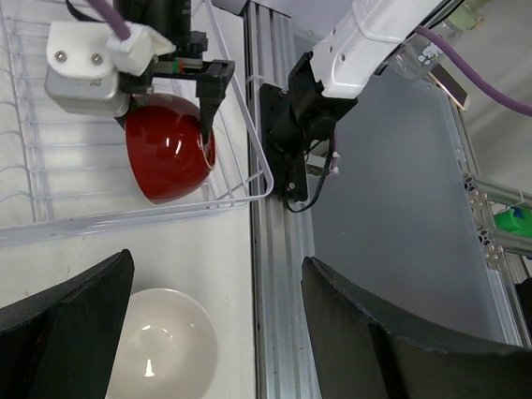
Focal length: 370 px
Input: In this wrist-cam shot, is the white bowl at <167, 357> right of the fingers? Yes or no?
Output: no
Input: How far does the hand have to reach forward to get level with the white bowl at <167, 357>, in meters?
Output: about 0.053 m
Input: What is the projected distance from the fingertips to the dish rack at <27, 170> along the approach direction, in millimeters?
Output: about 205 mm
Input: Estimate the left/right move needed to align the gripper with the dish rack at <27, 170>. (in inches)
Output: 8.5 in left
